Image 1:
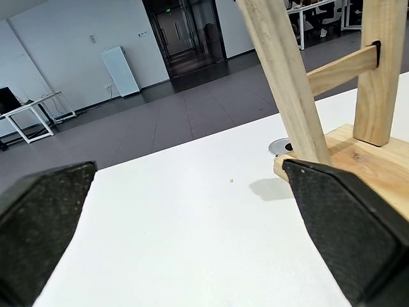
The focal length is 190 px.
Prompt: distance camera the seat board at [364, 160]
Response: 0.264 meters.

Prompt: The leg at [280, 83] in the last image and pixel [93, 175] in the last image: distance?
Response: 0.197 meters.

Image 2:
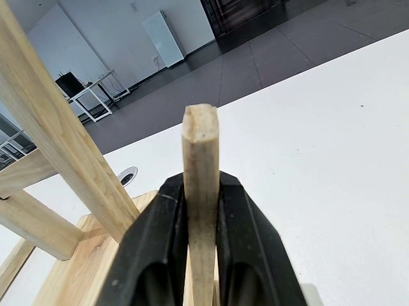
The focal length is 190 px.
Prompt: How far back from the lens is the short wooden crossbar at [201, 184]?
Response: 0.069 meters.

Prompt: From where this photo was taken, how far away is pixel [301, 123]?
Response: 0.245 meters.

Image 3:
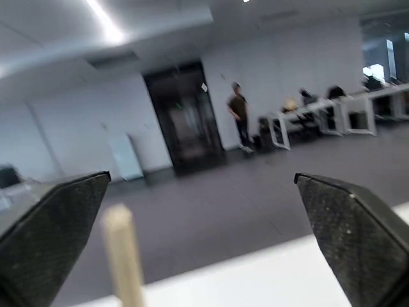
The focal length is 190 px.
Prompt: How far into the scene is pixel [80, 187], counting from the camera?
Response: 0.077 meters.

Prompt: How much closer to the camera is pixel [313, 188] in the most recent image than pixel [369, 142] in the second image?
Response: 0.101 meters.

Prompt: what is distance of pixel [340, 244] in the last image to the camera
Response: 0.067 meters.

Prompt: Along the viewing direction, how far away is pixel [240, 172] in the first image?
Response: 0.340 meters.

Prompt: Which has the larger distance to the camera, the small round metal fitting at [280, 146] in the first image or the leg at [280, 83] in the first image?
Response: The small round metal fitting.

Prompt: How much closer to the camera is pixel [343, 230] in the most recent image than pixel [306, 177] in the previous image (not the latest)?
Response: 0.125 meters.

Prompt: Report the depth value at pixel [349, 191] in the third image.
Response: 0.065 meters.

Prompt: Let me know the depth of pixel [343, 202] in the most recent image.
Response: 0.066 meters.

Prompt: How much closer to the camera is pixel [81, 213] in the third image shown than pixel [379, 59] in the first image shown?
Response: 0.148 meters.

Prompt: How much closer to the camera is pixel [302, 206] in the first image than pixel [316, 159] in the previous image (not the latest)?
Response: 0.116 meters.

